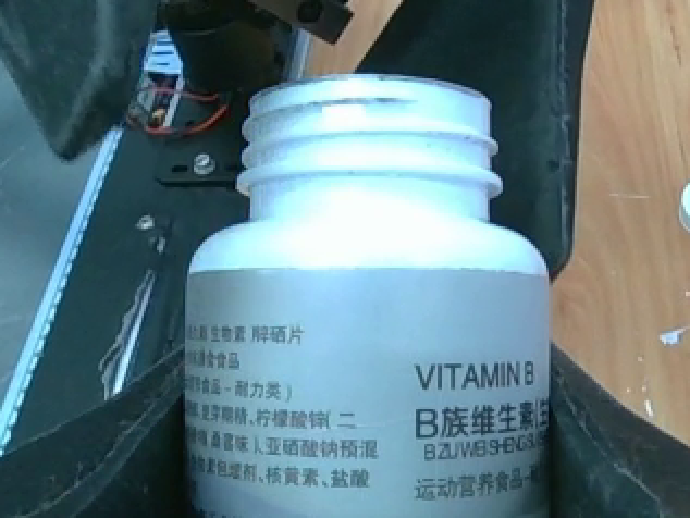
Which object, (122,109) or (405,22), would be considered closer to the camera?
(122,109)

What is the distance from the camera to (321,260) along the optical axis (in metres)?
0.097

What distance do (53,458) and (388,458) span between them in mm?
37

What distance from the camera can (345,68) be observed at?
586mm

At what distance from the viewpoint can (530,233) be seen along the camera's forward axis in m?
0.139

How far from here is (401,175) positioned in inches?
4.00

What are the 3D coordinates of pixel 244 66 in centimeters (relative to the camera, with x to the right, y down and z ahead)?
(-6.4, -12.5, 55.5)

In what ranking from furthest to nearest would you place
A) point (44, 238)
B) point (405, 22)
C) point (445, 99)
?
1. point (44, 238)
2. point (405, 22)
3. point (445, 99)

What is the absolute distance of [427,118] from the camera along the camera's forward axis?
10.4 cm

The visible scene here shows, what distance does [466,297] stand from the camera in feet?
0.320

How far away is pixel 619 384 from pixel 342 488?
345 millimetres

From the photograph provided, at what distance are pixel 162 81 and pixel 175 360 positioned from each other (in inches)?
19.57

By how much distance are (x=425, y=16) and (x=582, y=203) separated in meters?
0.331

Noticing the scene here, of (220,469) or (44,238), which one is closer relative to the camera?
(220,469)

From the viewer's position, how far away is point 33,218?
554 millimetres

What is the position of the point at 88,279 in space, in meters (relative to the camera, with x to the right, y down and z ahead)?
(-0.151, 0.012, 0.514)

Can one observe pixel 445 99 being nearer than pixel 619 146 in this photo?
Yes

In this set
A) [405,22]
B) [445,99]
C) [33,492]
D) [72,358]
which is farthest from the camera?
[72,358]

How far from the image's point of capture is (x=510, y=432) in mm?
101

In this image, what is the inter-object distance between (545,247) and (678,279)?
33.4 centimetres

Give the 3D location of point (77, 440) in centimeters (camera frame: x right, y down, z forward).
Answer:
(-3.1, 2.1, 10.1)

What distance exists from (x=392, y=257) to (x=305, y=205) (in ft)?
0.046

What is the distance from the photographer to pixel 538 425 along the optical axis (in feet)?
0.349
